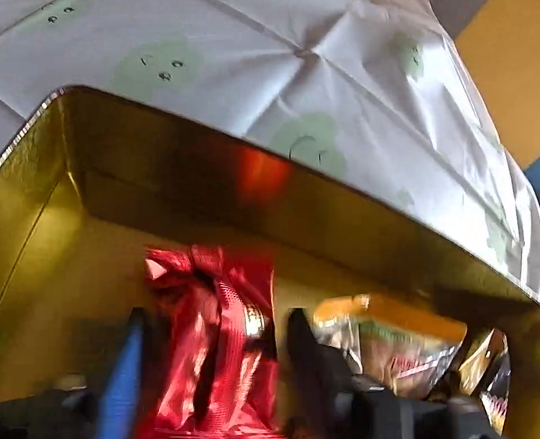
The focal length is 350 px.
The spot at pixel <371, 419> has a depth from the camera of 64mm.
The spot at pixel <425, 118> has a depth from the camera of 259mm.
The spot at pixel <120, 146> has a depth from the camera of 115mm.
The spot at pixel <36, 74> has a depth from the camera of 144mm.
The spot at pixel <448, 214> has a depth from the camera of 223mm.
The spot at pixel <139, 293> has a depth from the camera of 124mm.
